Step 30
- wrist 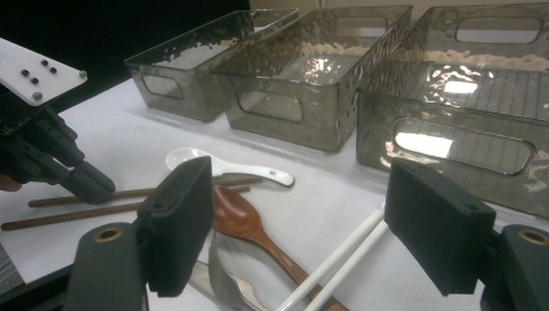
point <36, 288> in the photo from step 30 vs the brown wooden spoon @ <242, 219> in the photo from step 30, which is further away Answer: the brown wooden spoon @ <242, 219> in the photo from step 30
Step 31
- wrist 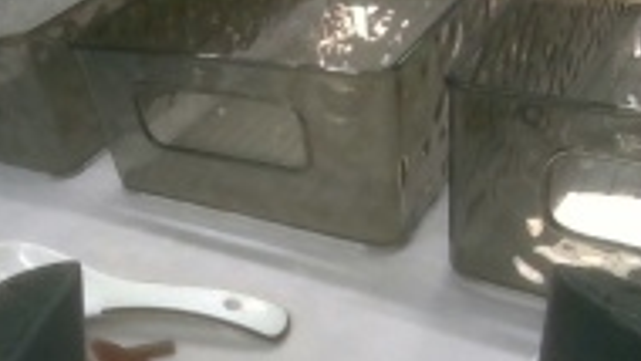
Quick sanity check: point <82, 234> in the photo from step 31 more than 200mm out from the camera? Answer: yes
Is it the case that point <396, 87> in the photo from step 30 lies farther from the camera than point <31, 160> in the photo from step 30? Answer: yes
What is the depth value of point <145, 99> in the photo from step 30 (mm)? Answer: about 440mm
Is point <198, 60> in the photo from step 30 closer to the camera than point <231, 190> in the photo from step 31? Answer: no
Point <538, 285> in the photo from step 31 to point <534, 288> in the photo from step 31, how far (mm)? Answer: about 3mm
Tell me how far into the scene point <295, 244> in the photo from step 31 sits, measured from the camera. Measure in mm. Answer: about 302mm
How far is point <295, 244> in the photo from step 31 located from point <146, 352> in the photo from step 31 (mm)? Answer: about 77mm
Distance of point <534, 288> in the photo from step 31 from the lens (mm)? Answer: about 256mm
